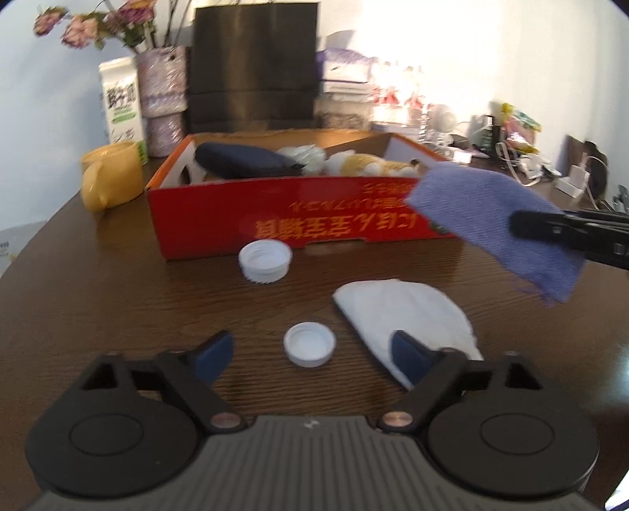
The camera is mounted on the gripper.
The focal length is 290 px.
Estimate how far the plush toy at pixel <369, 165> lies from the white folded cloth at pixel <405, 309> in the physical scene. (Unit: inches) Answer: About 7.4in.
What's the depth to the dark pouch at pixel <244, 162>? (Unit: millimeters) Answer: 222mm.
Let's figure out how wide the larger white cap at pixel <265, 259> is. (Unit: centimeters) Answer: Approximately 4.1cm.
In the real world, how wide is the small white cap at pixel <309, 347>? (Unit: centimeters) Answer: It measures about 3.2cm.
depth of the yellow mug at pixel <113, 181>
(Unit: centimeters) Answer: Looks like 32.2cm.
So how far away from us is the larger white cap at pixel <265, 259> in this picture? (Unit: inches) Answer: It's roughly 9.0in from the lens.
